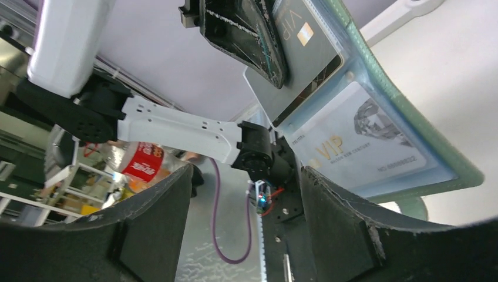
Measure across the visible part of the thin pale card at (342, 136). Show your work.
Actual size ≈ 5.3 cm
Opposite edges: (320, 111), (381, 180)
Size in pixels = √((381 - 320)² + (180 - 111)²) = 92 px
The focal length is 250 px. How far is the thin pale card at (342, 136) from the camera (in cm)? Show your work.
Depth = focal length · actual size / size in pixels = 250 · 5.3 / 92 = 14.4 cm
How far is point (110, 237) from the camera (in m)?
0.061
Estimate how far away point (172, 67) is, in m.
0.684
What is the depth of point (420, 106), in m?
0.397
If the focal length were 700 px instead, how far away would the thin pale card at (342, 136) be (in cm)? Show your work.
Depth = focal length · actual size / size in pixels = 700 · 5.3 / 92 = 40.3 cm
